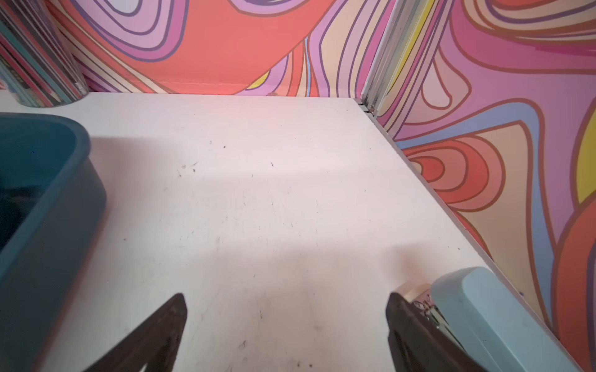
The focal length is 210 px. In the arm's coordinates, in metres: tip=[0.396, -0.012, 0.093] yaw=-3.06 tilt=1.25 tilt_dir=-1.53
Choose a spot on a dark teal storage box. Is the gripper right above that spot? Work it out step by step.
Dark teal storage box: at (46, 164)
Going straight down, the gripper lands at: (275, 343)
Gap right in the picture ≈ -0.221 m
Gap up in the picture ≈ 0.114 m
Picture right, in the arm's axes = (cos(yaw), sin(yaw)) = (cos(-3.06), sin(-3.06)) = (-0.997, -0.082)
Picture up, in the arm's axes = (-sin(yaw), cos(yaw)) = (0.082, -0.997)
Move = gap right × picture right + gap up × picture up = -0.221 × (-0.997, -0.082) + 0.114 × (0.082, -0.997) = (0.230, -0.096) m
Target = tip + move = (0.396, -0.012) + (0.230, -0.096) = (0.626, -0.108) m
Length of the move = √(0.230² + (-0.096)²) = 0.249 m
Lined up (within 0.02 m)? 0.249 ≥ 0.02, so no
